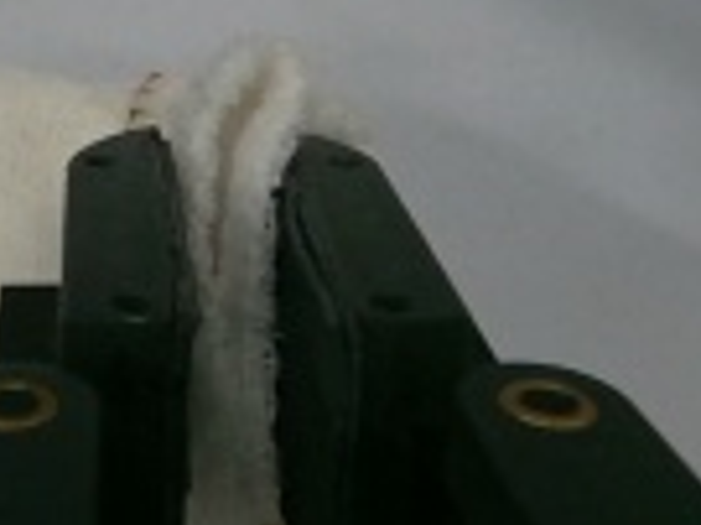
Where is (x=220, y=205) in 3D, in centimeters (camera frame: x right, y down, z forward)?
(-1.1, -0.5, 9.6)

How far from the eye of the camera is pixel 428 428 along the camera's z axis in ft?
0.254

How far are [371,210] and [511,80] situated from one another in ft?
0.177

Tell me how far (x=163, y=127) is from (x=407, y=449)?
4.1cm

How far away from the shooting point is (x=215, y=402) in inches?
3.66

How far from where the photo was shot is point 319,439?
81mm

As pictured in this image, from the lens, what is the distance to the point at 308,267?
8.4cm

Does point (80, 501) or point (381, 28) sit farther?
point (381, 28)

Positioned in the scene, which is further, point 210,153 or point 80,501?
point 210,153

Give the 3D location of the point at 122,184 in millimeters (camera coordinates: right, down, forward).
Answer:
(-19, -6, 91)

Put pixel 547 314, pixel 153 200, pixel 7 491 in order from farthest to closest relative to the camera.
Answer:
1. pixel 547 314
2. pixel 153 200
3. pixel 7 491

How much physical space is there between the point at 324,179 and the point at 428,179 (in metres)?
0.040

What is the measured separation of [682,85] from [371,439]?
0.249ft

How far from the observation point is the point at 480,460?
0.069 m

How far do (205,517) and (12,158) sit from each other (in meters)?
0.043

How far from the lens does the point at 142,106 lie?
10.9cm

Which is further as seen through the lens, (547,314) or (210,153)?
(547,314)

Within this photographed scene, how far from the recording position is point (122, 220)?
86 mm

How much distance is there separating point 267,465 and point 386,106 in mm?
58

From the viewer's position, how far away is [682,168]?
132 mm

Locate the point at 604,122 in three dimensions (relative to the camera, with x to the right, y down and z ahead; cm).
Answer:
(2.8, -1.6, 13.5)

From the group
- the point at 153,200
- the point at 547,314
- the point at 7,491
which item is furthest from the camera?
the point at 547,314

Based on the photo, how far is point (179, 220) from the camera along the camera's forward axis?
0.301 feet
